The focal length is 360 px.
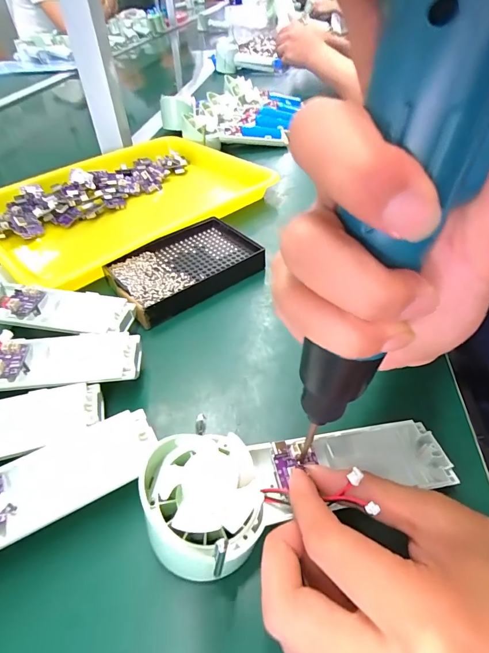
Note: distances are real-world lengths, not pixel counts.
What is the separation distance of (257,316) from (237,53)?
3.403 feet

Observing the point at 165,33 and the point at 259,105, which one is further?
the point at 165,33

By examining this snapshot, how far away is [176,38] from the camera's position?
1.74 metres

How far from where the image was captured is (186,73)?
1.89 meters

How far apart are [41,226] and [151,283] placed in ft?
0.62

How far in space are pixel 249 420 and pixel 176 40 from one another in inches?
82.83

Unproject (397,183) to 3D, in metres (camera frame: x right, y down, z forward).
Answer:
(0.038, -0.035, 0.088)

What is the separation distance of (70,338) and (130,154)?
37.8cm

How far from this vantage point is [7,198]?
0.45 meters

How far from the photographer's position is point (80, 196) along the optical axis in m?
0.45

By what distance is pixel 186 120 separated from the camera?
55.5cm

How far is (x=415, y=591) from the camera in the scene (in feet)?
0.40

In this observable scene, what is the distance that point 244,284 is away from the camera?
356mm

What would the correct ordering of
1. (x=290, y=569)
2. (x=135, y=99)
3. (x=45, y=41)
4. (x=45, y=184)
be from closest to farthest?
(x=290, y=569)
(x=45, y=184)
(x=45, y=41)
(x=135, y=99)

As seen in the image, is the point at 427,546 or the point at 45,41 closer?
the point at 427,546

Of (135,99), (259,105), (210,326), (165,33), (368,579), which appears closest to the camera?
(368,579)

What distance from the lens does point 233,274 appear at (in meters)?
0.34

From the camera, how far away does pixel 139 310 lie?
0.30 meters

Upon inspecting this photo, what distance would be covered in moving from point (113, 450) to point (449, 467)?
197mm

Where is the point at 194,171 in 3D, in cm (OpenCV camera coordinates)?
(-7.6, -23.5, 54.5)

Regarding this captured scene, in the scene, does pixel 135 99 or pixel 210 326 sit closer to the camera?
pixel 210 326

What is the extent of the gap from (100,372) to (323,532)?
17.4 centimetres

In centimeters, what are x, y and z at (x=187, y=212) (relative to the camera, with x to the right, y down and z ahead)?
(-8.0, -15.9, 50.5)
